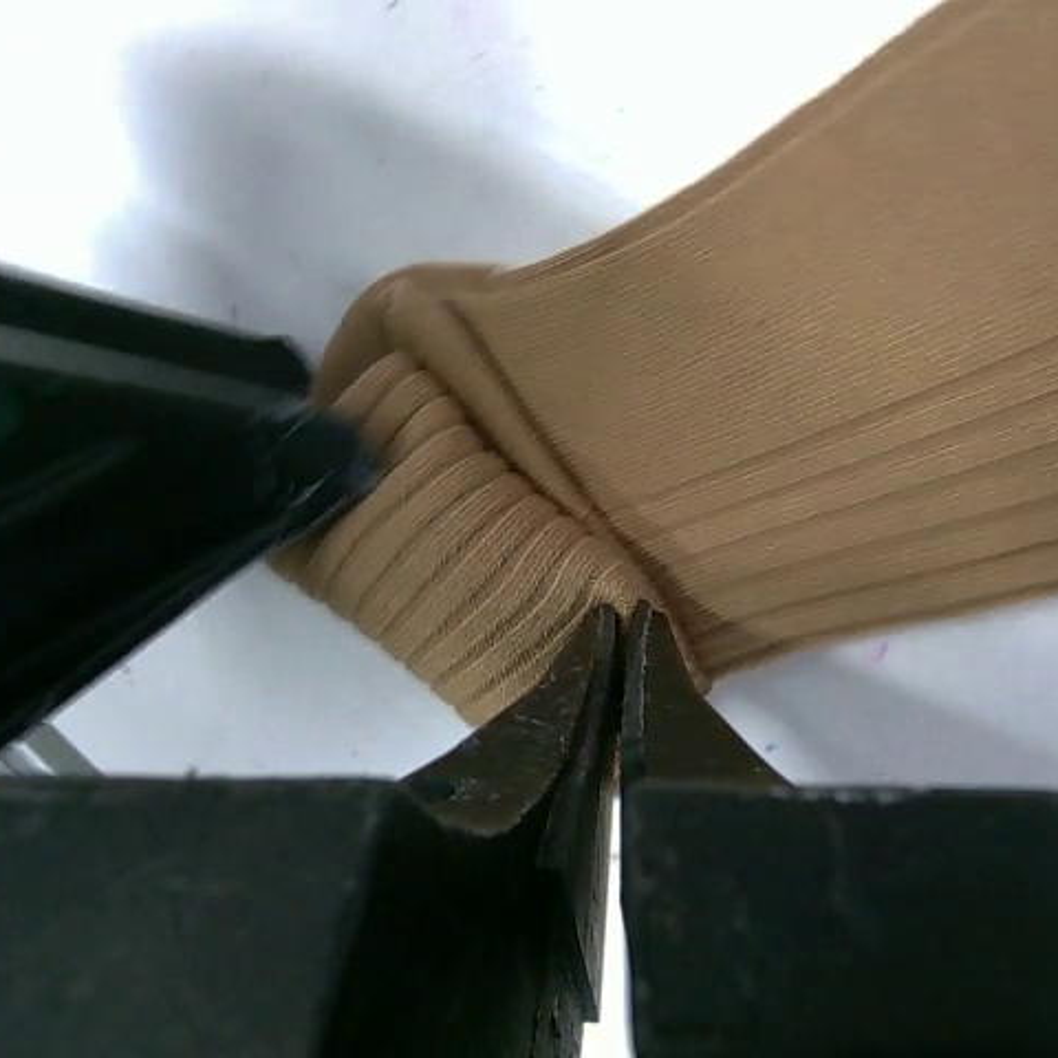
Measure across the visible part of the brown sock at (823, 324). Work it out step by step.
Physical size ≈ 8.1 cm
Endpoints: (776, 129), (896, 620)
Apparent size = √((896 − 776)² + (620 − 129)²) = 505 px
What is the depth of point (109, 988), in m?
0.029
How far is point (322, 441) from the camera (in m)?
0.136
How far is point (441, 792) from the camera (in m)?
0.074
